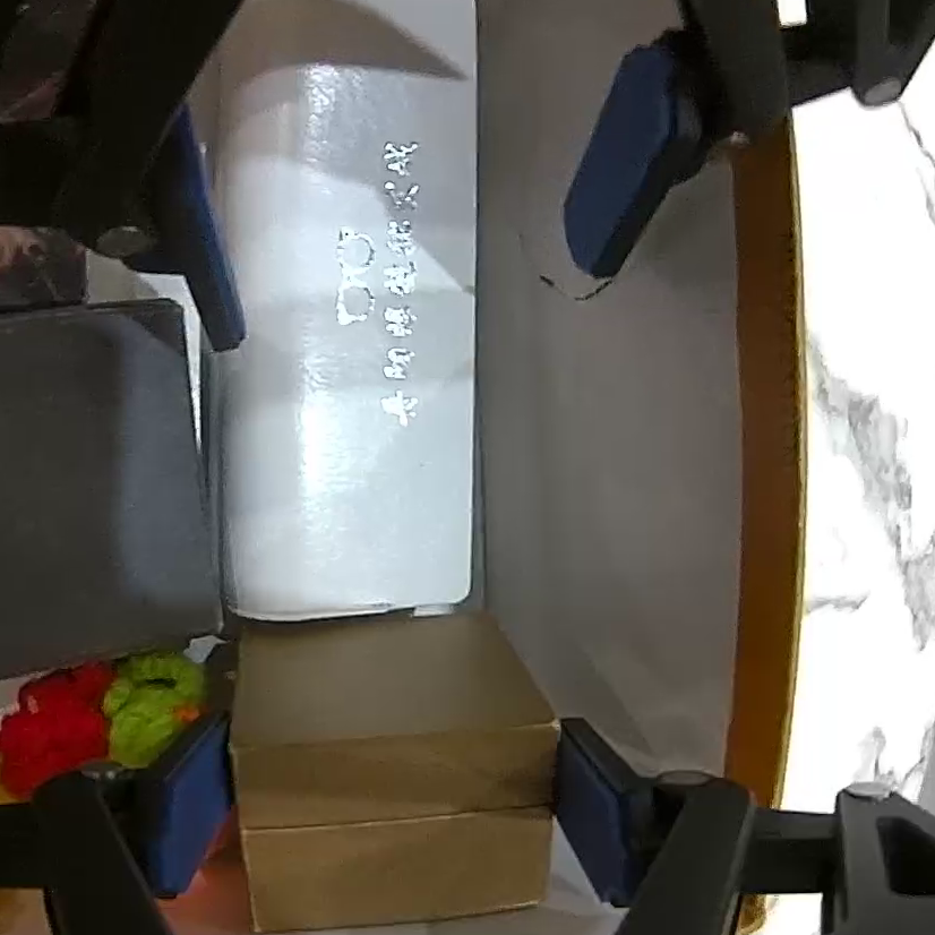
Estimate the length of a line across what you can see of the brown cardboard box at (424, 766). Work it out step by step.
Real size ≈ 4.8 cm
Endpoints: (236, 782), (554, 756)
Apparent size = √((554 - 236)² + (782 - 756)²) = 319 px
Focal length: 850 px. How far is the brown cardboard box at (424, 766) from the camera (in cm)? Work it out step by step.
Distance = focal length × real size / apparent size = 850 × 4.8 / 319 = 12.8 cm
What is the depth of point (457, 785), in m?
0.122
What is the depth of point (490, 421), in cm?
20.7
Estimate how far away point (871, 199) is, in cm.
28.9
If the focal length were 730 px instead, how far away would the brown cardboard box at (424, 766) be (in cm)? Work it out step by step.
Distance = focal length × real size / apparent size = 730 × 4.8 / 319 = 11.0 cm
